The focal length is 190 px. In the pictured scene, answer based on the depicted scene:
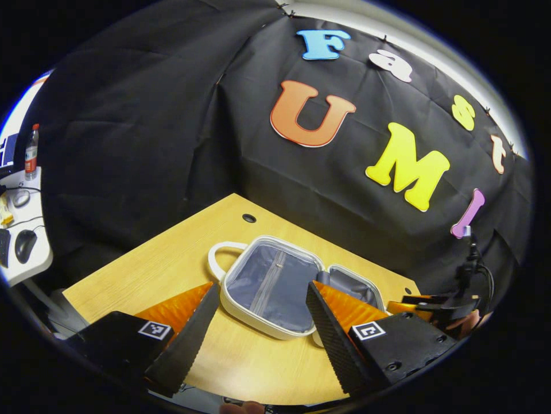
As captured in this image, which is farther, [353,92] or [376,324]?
[353,92]

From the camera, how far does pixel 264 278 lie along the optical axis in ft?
1.088

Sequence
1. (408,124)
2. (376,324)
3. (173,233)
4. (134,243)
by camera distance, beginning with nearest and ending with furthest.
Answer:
(376,324) < (173,233) < (408,124) < (134,243)

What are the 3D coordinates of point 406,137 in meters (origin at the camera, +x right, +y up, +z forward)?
(0.514, 0.307, 0.527)

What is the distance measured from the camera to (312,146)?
0.645 metres

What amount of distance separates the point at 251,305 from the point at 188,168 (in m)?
0.687

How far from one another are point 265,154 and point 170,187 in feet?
1.432

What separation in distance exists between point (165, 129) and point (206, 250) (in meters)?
0.546

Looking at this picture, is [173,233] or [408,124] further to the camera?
[408,124]

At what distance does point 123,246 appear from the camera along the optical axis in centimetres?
61.7

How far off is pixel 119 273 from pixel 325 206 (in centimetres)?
69.3

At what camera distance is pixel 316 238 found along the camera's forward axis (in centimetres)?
71.9

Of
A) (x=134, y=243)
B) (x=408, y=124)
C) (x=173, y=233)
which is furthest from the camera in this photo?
(x=134, y=243)

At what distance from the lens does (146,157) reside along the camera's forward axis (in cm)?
54.4

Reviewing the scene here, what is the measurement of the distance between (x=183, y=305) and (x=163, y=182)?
72.5 centimetres

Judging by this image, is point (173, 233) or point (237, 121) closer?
point (173, 233)

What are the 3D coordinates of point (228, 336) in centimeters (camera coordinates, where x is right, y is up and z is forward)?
(-7.3, -23.7, 21.6)

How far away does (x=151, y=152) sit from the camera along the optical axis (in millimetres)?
550

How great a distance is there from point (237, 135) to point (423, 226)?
3.005 ft

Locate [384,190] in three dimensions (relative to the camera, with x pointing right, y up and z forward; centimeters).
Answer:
(42.4, 7.3, 61.7)

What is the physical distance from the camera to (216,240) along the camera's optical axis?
434 mm

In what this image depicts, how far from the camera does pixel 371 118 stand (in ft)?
1.826

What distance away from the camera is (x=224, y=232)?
18.95 inches
